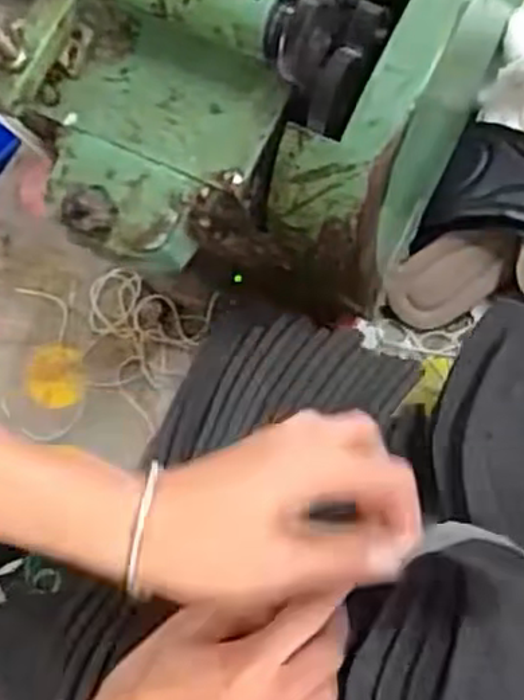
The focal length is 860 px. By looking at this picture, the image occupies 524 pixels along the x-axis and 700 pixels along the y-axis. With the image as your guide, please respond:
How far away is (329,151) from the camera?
0.408 meters

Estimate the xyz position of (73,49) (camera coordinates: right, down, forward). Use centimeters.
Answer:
(-9.1, -14.9, 43.9)

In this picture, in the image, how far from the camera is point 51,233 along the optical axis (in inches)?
26.18

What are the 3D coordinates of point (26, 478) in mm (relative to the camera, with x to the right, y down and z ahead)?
(-86, 48, 335)

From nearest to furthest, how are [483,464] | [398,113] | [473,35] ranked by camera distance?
[398,113] < [483,464] < [473,35]

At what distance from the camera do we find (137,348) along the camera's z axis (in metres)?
0.635

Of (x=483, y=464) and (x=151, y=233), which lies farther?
(x=483, y=464)

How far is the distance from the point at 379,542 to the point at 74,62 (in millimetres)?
278

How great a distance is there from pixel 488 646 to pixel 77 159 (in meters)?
0.322

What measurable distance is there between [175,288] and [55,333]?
0.092 m

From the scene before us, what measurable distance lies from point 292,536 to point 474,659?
6.32 inches

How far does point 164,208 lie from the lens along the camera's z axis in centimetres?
42.2

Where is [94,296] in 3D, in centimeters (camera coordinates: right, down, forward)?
(-12.0, -4.0, 65.3)

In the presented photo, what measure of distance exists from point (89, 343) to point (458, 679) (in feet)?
1.154

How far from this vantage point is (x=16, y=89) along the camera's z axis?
412 millimetres

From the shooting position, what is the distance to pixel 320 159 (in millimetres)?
411

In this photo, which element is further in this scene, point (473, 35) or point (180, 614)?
point (473, 35)

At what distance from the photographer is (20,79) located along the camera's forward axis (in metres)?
0.410

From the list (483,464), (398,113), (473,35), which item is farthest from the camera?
(473,35)

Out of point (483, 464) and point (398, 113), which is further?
point (483, 464)

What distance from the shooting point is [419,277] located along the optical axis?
0.586 metres

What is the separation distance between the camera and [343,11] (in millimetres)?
419

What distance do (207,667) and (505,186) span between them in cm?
33.6
